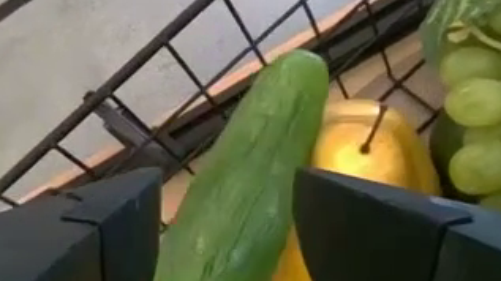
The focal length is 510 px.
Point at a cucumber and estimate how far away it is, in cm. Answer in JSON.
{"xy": [228, 232], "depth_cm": 17.8}
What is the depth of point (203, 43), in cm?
140.1
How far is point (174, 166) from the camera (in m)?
0.305
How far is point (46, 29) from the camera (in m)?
1.672
